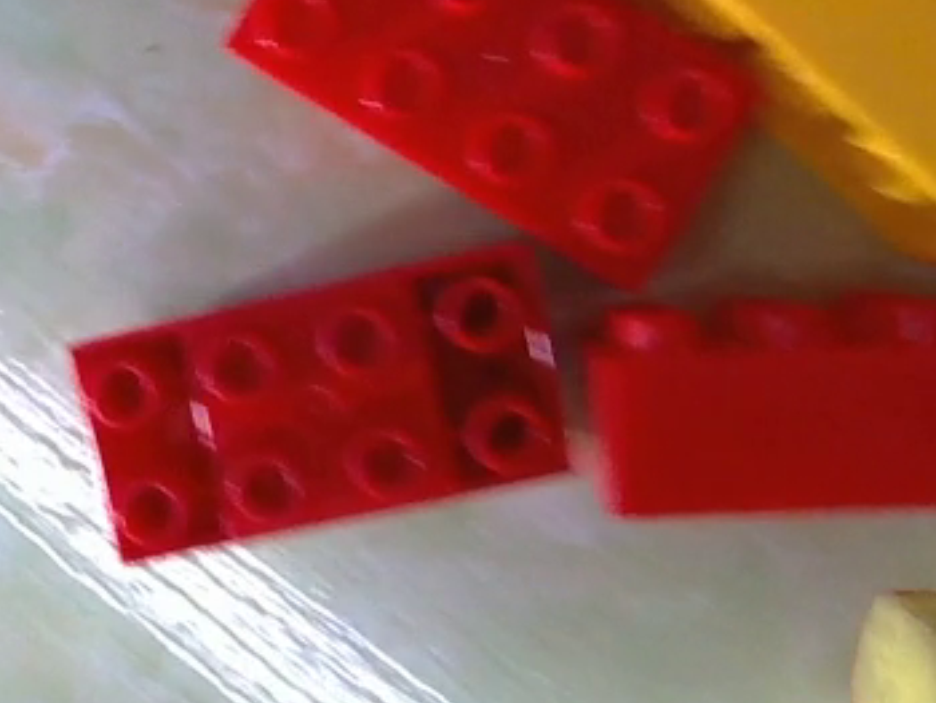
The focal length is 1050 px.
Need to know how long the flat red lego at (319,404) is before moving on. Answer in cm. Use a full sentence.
The physical length of the flat red lego at (319,404) comes to roughly 6.1 cm.

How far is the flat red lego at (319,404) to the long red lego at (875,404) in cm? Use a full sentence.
As the crow flies, the flat red lego at (319,404) to the long red lego at (875,404) is 6.8 cm.

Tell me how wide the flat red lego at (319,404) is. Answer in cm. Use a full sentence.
To fit around the flat red lego at (319,404), the fingers should spread 3.0 cm.

